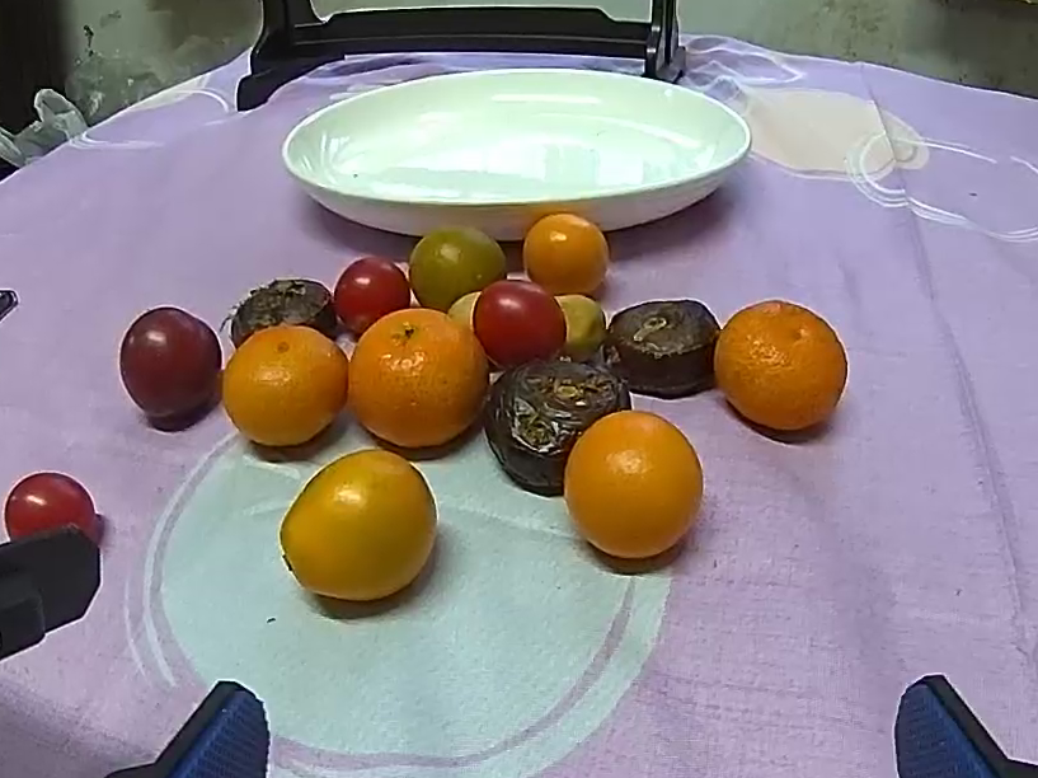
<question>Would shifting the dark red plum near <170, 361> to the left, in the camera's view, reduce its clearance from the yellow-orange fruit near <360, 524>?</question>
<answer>no</answer>
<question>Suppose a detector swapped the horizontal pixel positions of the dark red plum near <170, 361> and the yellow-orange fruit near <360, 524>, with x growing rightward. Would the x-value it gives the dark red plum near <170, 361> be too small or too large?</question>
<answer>too large</answer>
